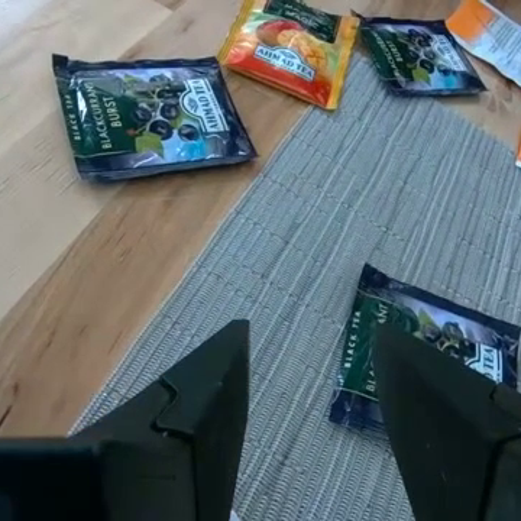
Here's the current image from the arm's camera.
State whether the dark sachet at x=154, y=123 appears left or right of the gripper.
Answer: Left.
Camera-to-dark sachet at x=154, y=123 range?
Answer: Around 0.198 meters.
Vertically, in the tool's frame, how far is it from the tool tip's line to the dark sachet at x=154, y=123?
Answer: Up: 0.044 meters.
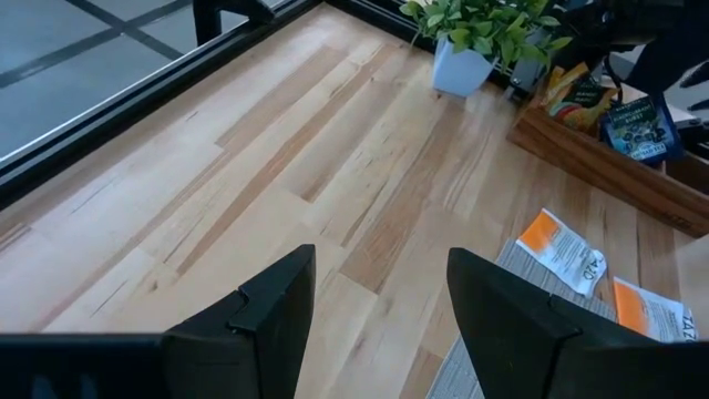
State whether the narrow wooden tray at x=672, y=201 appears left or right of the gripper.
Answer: Right.
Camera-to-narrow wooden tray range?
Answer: Around 0.393 meters.
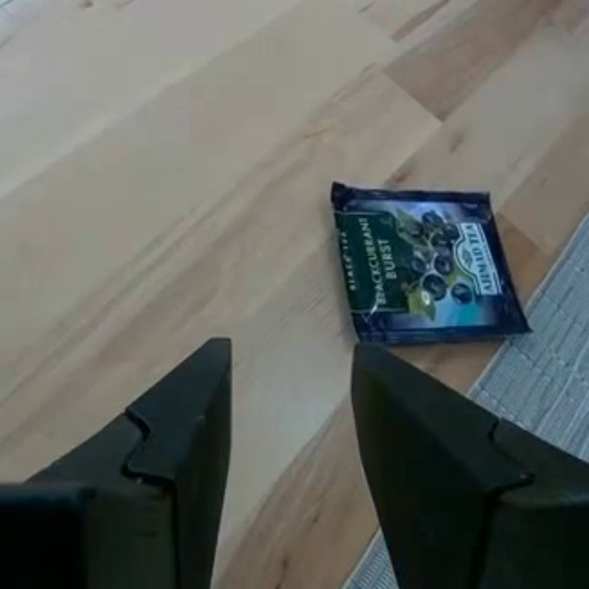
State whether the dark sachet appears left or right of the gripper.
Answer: Right.
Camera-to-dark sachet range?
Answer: Around 0.224 meters.
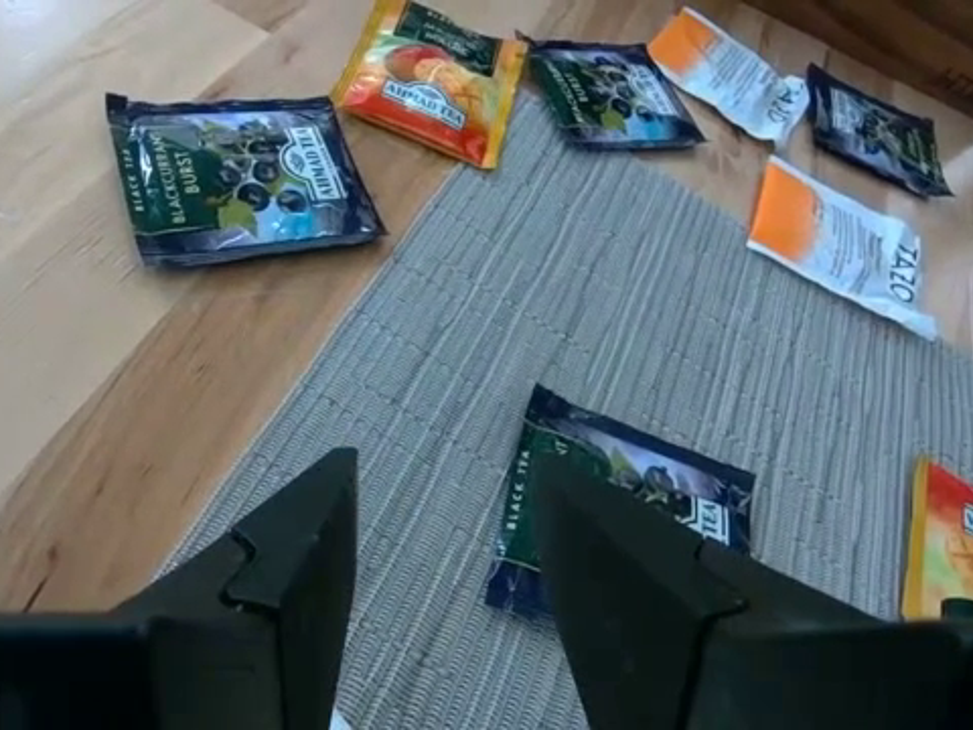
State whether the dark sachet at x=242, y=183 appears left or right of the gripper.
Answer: Left.
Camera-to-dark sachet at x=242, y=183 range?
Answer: Around 0.202 meters.
